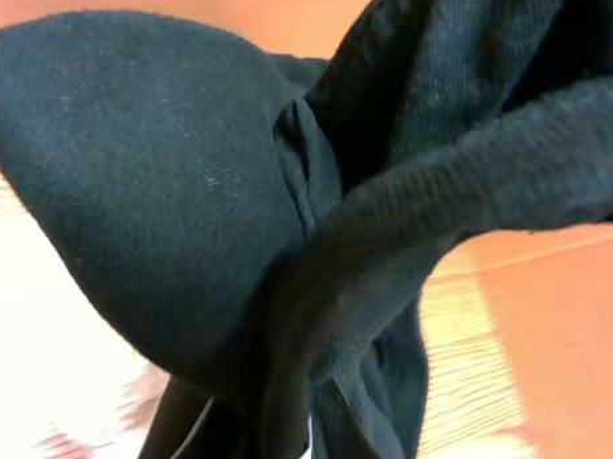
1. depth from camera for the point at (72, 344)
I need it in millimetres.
366mm
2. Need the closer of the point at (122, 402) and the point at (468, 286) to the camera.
The point at (122, 402)
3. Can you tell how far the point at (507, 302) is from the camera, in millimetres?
620mm
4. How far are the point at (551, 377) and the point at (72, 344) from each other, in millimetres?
571mm
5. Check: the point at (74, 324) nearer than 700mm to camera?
Yes
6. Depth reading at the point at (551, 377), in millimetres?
576mm
